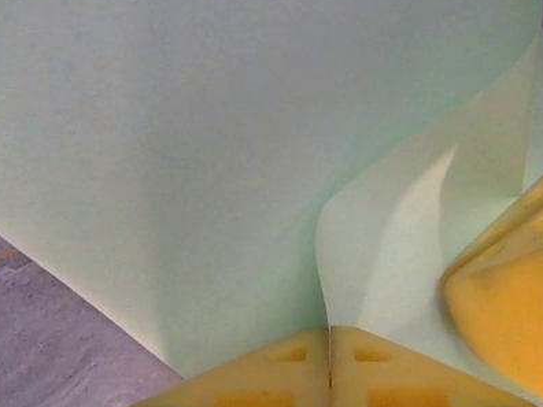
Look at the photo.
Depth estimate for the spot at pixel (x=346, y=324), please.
98 mm

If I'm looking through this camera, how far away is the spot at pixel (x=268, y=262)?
95 mm

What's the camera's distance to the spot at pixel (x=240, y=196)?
93 mm

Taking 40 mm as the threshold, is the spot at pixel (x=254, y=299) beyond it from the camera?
yes

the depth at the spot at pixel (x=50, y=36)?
84 mm

